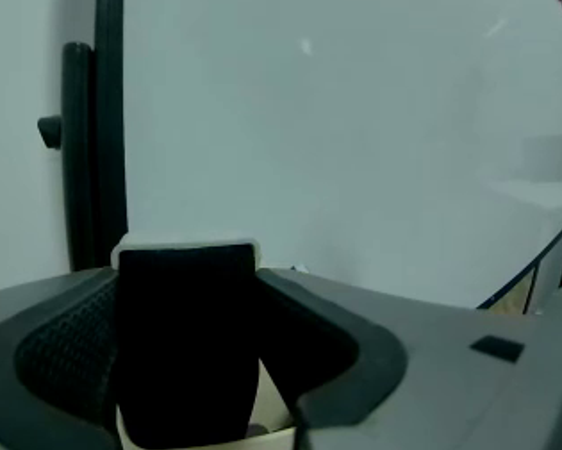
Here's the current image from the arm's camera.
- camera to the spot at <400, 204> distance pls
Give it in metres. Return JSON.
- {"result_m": 0.261}
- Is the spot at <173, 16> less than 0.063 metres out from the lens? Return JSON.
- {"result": false}
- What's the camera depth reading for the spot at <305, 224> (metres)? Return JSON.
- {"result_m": 0.218}
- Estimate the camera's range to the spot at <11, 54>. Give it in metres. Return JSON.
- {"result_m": 0.158}
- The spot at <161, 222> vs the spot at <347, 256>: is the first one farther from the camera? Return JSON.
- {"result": false}
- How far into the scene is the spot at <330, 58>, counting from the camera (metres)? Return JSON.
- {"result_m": 0.195}
